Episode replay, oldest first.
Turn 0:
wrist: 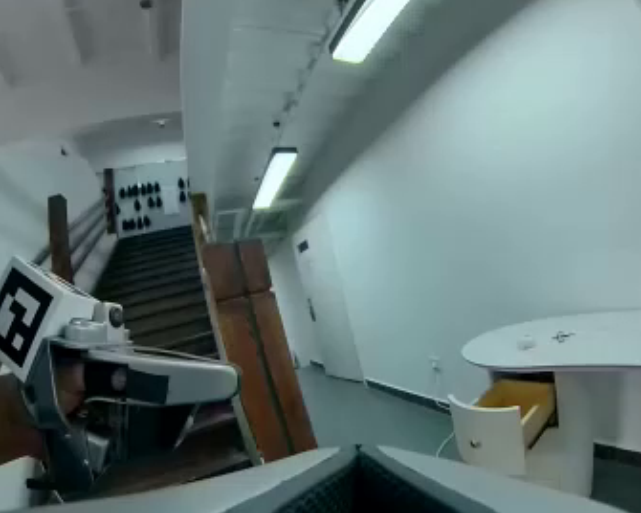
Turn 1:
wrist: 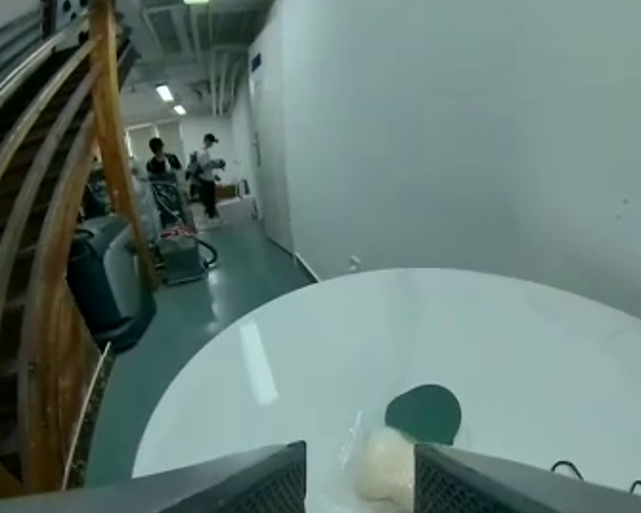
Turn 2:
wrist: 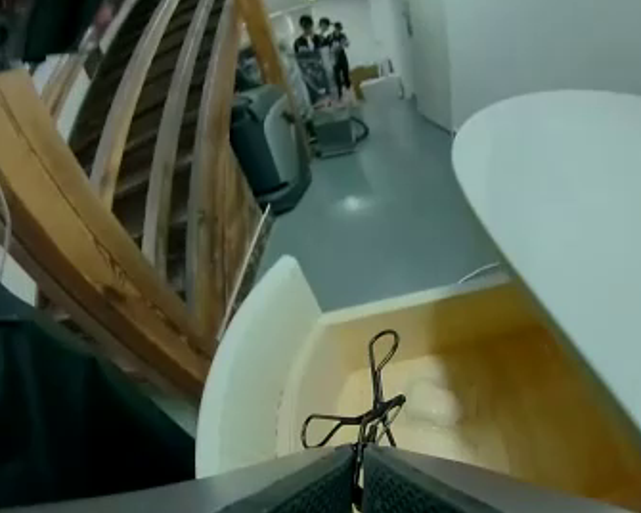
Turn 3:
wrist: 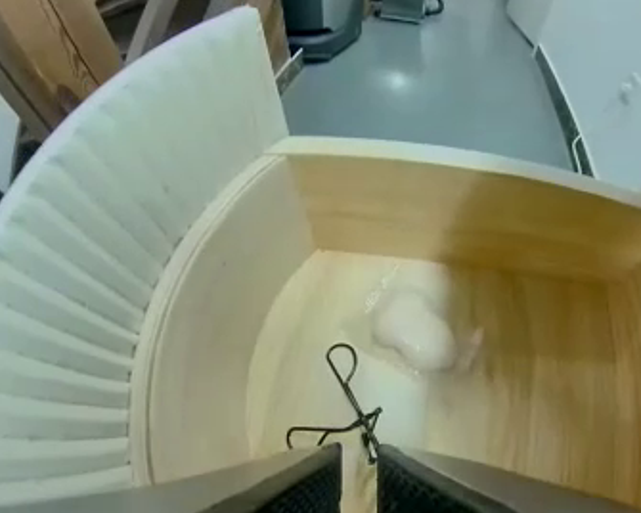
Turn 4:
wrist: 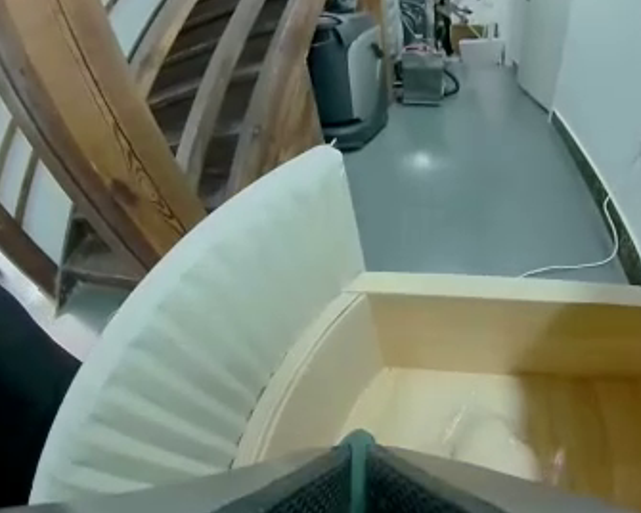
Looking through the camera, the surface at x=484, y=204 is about 1.18 metres away.
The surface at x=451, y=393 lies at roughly 0.19 metres from the camera.
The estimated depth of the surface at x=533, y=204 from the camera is 1.12 metres.
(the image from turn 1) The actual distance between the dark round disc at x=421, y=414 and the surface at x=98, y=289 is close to 1.81 metres.
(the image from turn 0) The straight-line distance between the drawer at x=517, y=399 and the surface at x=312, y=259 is 3.12 metres.
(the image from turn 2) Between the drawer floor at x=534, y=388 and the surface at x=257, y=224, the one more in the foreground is the drawer floor at x=534, y=388.
